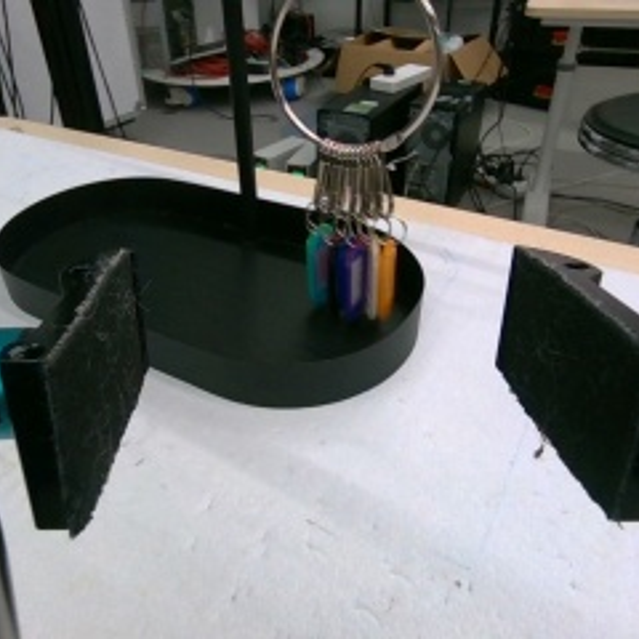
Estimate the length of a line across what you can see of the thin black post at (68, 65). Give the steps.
Actual size ≈ 10.0 cm
Edges: (48, 70), (90, 61)
Apparent size = √((90 - 48)² + (70 - 61)²) = 43 px
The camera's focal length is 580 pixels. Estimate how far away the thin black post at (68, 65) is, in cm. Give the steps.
Depth = focal length × actual size / apparent size = 580 × 10.0 / 43 = 134.9 cm
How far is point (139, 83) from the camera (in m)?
2.422
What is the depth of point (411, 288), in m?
0.343
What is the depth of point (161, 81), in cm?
278.7
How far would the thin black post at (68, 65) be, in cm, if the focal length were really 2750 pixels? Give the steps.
Depth = focal length × actual size / apparent size = 2750 × 10.0 / 43 = 639.5 cm
